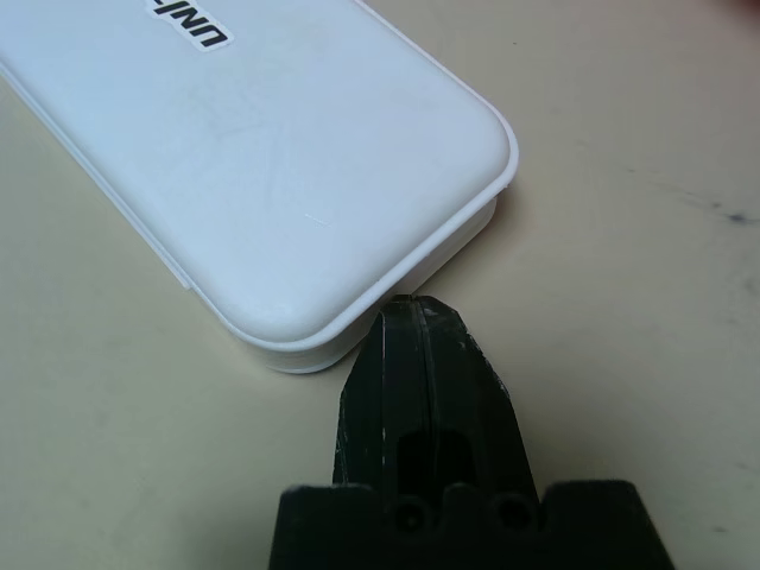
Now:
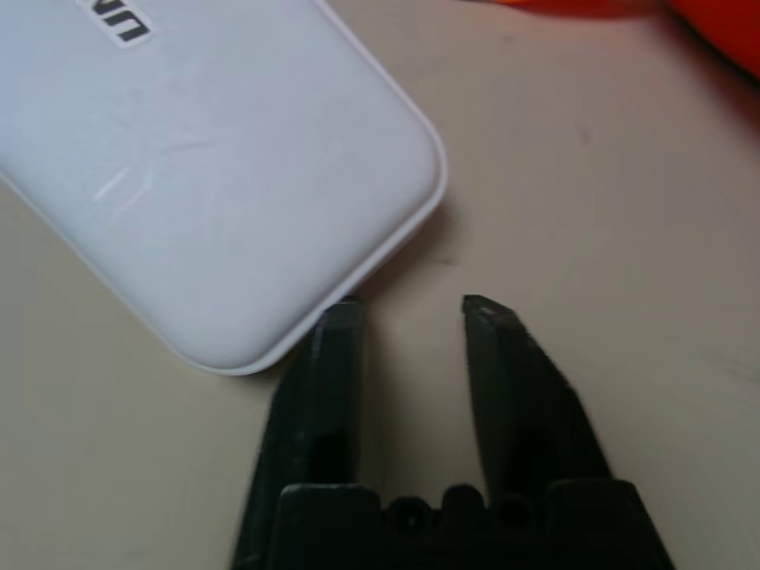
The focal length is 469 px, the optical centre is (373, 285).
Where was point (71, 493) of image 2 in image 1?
[49, 284]
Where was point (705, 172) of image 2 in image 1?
[654, 20]
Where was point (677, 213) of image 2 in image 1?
[623, 55]
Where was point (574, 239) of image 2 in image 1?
[521, 76]
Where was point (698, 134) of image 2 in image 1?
out of view
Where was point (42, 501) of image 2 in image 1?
[22, 291]
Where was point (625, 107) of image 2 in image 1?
out of view
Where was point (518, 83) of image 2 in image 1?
out of view
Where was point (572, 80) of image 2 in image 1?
out of view
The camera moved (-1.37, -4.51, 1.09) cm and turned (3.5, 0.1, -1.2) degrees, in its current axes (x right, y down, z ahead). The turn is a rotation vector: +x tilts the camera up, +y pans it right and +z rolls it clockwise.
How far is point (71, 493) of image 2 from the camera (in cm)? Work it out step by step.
Same point in image 1: (49, 284)
Lens distortion: small
Corrected for the turn = (49, 284) rotated by (-3.5, -0.1, 1.2) degrees = (47, 306)
Shift in y = 306 - 493 = -187 px
Pixels from centre = 306 - 285 = 21 px
Depth = (focal length * move down - pixels from centre * move ahead) / shift = (469 * (-4.51) - 21 * 1.09) / (-187) = (-2115.19 - 22.89) / (-187) = -2138.08 / (-187) = 11.4 cm
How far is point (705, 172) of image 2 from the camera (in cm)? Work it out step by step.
Same point in image 1: (654, 20)
Lens distortion: small
Corrected for the turn = (654, 20) rotated by (-3.5, -0.1, 1.2) degrees = (649, 62)
Shift in y = 62 - 172 = -110 px
Pixels from centre = 62 - 285 = -223 px
Depth = (focal length * move down - pixels from centre * move ahead) / shift = (469 * (-4.51) - (-223) * 1.09) / (-110) = (-2115.19 - (-243.07)) / (-110) = -1872.12 / (-110) = 17.0 cm
